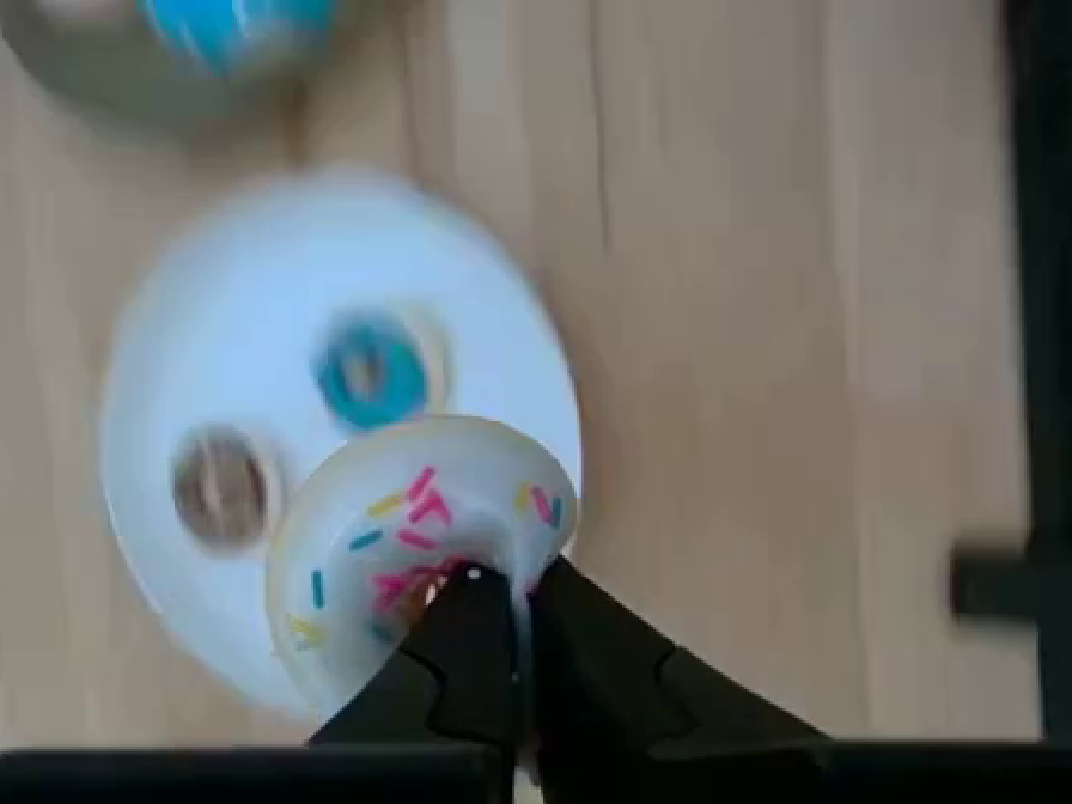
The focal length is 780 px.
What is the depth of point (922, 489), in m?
0.239
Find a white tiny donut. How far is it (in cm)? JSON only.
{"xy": [441, 491], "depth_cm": 10.0}
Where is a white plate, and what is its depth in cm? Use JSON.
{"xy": [336, 242], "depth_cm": 28.8}
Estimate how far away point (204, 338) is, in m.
0.312
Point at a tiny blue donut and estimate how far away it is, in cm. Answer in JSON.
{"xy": [379, 369], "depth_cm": 28.1}
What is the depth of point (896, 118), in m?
0.234
